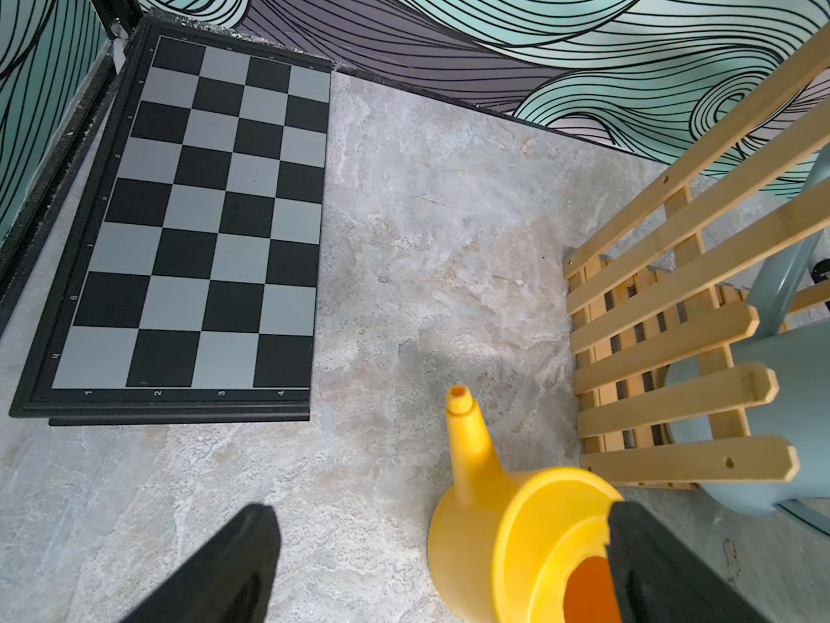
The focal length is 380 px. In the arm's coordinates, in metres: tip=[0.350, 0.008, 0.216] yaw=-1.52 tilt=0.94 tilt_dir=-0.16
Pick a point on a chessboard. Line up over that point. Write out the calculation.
Chessboard: pixel (175, 335)
Spot straight below the gripper: (363, 506)
Error right in the picture ~ -0.133 m
Error up in the picture ~ 0.096 m
Picture right, in the arm's axes = (cos(yaw), sin(yaw)) = (cos(-1.52), sin(-1.52)) = (0.051, -0.999)
Picture up, in the arm's axes = (-sin(yaw), cos(yaw)) = (0.999, 0.051)
Move = error right * picture right + error up * picture up = -0.133 * (0.051, -0.999) + 0.096 * (0.999, 0.051) = (0.089, 0.138) m
Goal = tip + move = (0.350, 0.008) + (0.089, 0.138) = (0.439, 0.146) m
Distance to move = sqrt(0.089**2 + 0.138**2) = 0.164 m
Lined up before the move (within 0.02 m)? 0.164 >= 0.02, so no
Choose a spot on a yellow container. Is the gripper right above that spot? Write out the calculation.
Yellow container: pixel (518, 529)
Spot straight below the gripper: (363, 506)
Error right in the picture ~ 0.072 m
Error up in the picture ~ -0.010 m
Picture right, in the arm's axes = (cos(yaw), sin(yaw)) = (cos(-1.52), sin(-1.52)) = (0.051, -0.999)
Picture up, in the arm's axes = (-sin(yaw), cos(yaw)) = (0.999, 0.051)
Move = error right * picture right + error up * picture up = 0.072 * (0.051, -0.999) + (-0.010) * (0.999, 0.051) = (-0.006, -0.072) m
Goal = tip + move = (0.350, 0.008) + (-0.006, -0.072) = (0.344, -0.064) m
Distance to move = sqrt((-0.006)**2 + (-0.072)**2) = 0.072 m
Lined up (within 0.02 m)? 0.072 >= 0.02, so no
